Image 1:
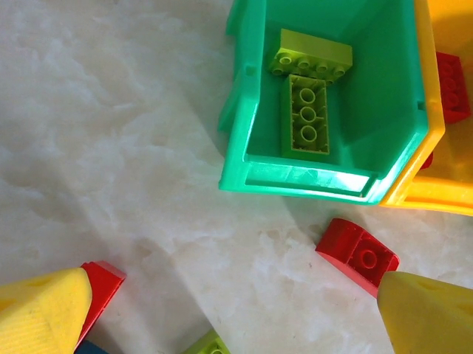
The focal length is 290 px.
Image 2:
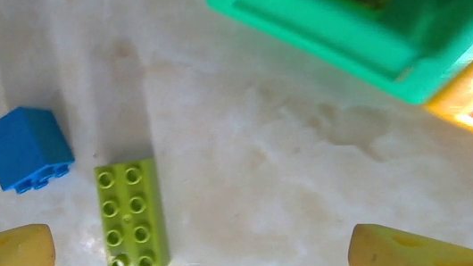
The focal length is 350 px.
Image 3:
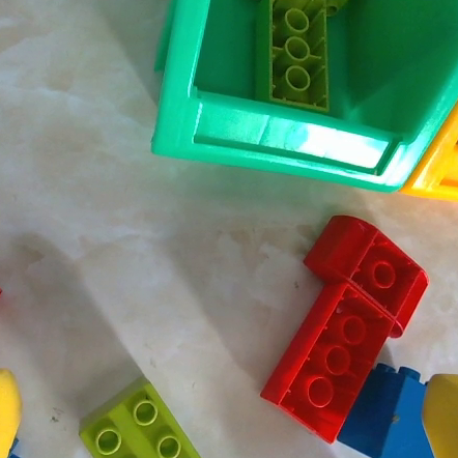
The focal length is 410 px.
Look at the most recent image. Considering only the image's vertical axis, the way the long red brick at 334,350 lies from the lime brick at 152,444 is up.
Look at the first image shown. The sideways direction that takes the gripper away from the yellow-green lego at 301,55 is left.
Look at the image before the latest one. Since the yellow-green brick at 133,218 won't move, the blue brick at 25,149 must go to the right in the image to meet it.
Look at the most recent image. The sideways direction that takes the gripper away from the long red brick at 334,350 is left.
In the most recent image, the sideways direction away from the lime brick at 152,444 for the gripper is right.
